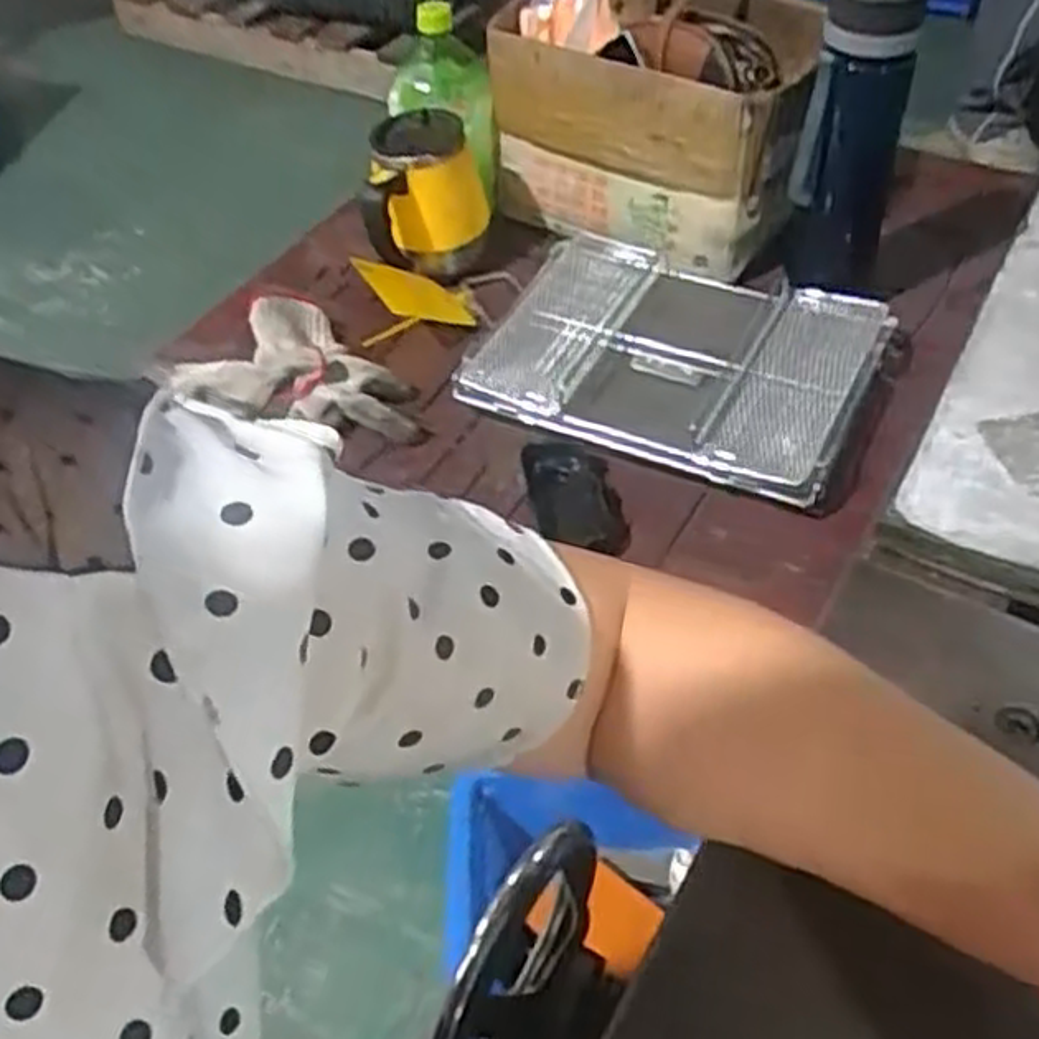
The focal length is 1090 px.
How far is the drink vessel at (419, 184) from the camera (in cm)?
101.5
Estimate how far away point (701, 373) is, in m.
0.890
